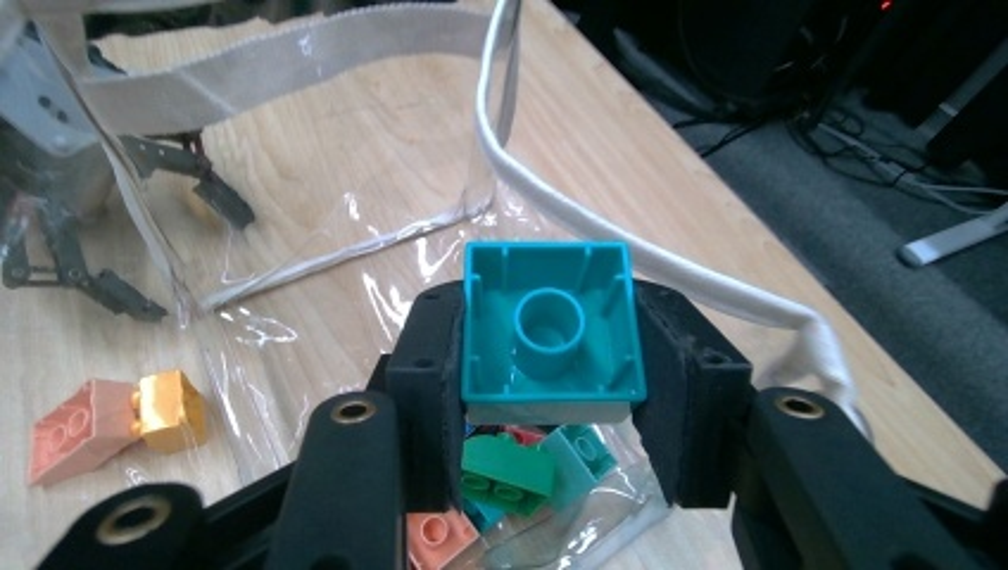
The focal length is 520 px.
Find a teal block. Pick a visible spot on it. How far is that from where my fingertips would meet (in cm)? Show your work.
Where the fingertips would meet: pixel (544, 325), depth ~ 11.2 cm
Teal block: pixel (550, 333), depth ~ 11.1 cm
Ahead = object depth - fingertip depth = 11.1 - 11.2 = -0.1 cm
Right of the fingertips ~ 0.1 cm
Down from the fingertips ~ 0.2 cm
Straight-line distance = sqrt(ahead**2 + right**2 + down**2) = sqrt((-0.1)**2 + 0.1**2 + 0.2**2) = 0.2 cm
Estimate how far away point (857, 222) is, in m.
1.473
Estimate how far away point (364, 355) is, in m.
0.317
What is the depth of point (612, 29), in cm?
160.0
